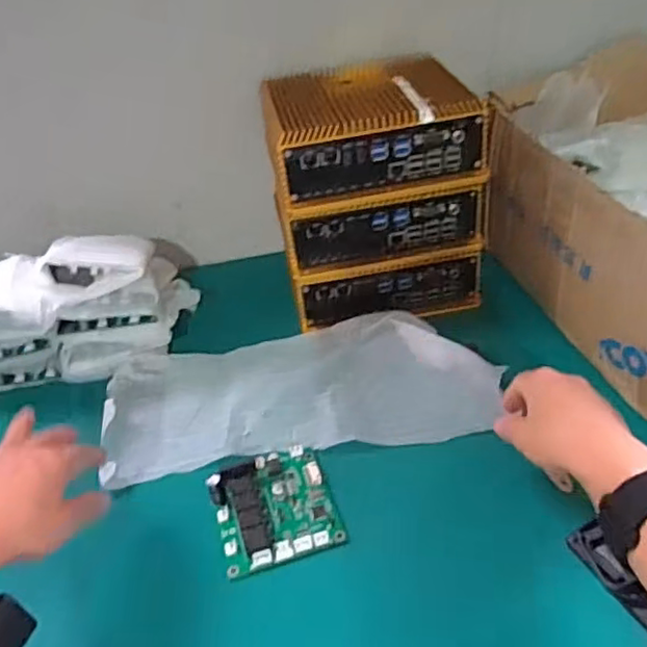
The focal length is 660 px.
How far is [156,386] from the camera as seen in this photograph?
0.628 m

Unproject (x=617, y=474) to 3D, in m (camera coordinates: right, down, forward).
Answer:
(0.158, 0.081, 0.354)

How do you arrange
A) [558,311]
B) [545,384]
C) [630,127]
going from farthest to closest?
[630,127] > [558,311] > [545,384]

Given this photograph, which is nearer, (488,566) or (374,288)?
(488,566)

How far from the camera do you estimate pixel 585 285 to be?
56.4cm

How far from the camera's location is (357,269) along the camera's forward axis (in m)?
0.641

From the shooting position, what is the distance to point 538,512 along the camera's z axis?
1.491 feet

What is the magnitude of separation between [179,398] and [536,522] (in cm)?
33.0

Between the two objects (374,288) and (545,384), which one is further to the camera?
(374,288)

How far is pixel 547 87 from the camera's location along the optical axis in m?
0.665

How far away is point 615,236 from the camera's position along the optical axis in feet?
1.669

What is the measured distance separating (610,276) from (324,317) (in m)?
0.269

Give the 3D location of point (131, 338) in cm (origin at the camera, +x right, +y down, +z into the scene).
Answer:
(-18.6, 1.5, 63.8)

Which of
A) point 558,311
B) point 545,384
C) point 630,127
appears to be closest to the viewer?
point 545,384

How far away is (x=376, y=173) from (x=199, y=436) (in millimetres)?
278

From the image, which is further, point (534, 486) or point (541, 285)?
point (541, 285)

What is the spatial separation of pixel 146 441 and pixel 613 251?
1.363 ft

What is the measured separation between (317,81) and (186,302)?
0.841ft

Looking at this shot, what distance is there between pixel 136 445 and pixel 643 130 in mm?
623

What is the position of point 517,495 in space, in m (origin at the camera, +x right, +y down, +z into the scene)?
(0.138, 0.123, 0.468)

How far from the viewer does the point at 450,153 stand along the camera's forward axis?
1.906ft

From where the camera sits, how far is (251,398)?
597 mm

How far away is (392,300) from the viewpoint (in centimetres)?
66.4
